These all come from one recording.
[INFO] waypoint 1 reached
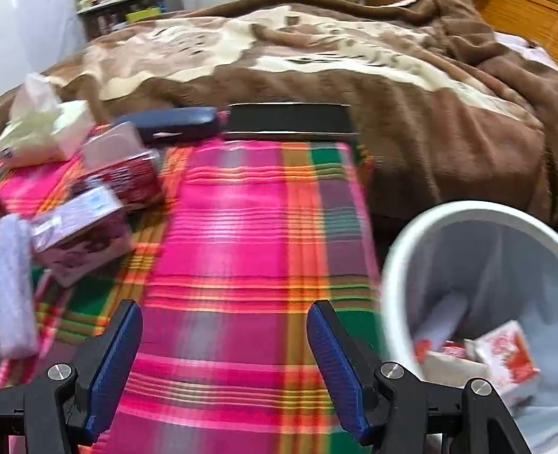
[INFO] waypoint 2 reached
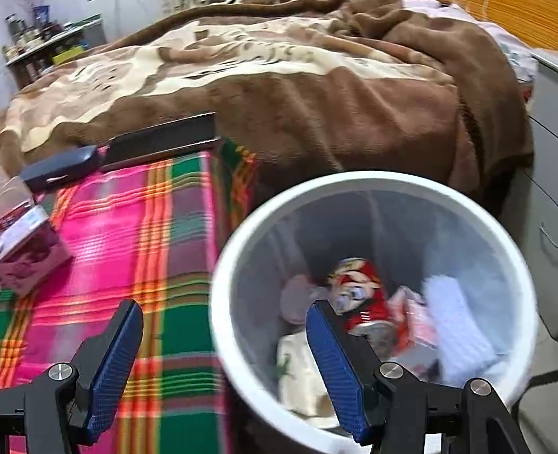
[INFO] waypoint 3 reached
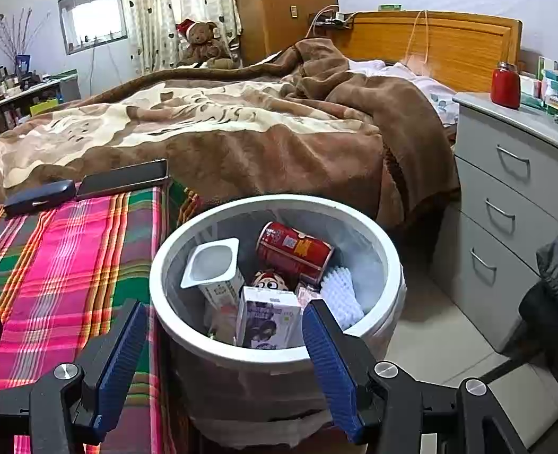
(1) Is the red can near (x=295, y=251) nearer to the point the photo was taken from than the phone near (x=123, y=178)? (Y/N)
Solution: Y
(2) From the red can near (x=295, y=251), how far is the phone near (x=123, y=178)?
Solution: Approx. 0.309 m
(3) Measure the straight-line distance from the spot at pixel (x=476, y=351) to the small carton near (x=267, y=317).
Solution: Approx. 0.764 m
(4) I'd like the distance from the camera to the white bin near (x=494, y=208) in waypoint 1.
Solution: Approx. 0.270 m
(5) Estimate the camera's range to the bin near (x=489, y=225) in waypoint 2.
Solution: Approx. 0.234 m
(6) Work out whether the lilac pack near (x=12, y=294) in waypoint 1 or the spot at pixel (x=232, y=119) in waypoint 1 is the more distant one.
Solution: The spot at pixel (x=232, y=119) in waypoint 1
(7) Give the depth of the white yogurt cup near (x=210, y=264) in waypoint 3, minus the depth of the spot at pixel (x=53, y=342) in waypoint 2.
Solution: 0.149 m
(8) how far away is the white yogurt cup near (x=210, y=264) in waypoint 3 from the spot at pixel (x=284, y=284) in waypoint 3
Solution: Approx. 0.087 m
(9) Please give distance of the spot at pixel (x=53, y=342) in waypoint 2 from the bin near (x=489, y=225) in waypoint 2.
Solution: Approx. 0.363 m
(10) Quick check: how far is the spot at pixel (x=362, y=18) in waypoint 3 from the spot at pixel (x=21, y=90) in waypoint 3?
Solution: Approx. 2.509 m
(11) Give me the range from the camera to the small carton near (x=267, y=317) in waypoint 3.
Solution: Approx. 0.278 m
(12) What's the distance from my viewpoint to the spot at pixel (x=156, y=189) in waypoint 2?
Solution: Approx. 0.324 m
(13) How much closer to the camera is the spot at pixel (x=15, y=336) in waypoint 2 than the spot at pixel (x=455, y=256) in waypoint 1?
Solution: 0.099 m
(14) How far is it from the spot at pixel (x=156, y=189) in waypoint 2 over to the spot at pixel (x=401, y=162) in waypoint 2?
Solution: Approx. 0.477 m
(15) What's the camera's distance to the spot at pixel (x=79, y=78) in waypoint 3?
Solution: Approx. 2.190 m
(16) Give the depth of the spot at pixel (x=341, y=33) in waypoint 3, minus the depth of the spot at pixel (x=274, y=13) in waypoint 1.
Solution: 0.502 m
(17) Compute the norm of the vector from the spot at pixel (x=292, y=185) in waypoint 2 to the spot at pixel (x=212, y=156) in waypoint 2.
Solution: Approx. 0.249 m
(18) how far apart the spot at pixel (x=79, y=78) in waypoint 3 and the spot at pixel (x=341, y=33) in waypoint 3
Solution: Approx. 2.118 m
